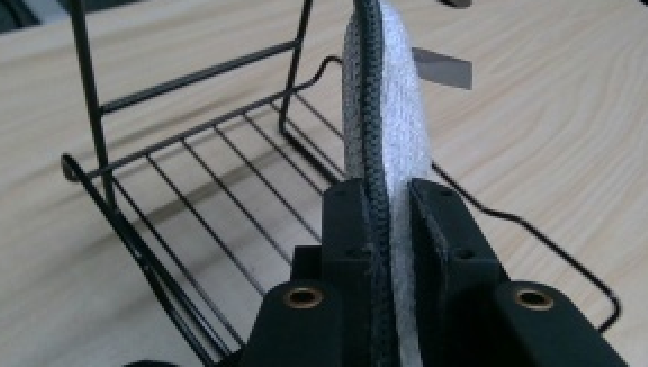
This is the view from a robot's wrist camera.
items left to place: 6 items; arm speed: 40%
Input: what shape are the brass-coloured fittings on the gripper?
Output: Round, ring-like
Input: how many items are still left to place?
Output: 6 items
Input: does the spot at x=268, y=39 sit closer to the lens than the spot at x=543, y=327 does
Output: No
Input: How far does the spot at x=302, y=338 lie from the point of view of this shot, in inches?
Output: 2.5
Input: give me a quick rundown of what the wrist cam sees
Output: The black gripper jaws are closed around a grey fabric item with a dark zipper-like strip along its edge. Behind it, a black wire rack sits on a light wood-grain surface.
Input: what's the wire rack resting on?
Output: It's resting on a light wood-grain surface.
Input: What depth does the camera see the spot at x=385, y=109 at, in inches?
Output: 4.8
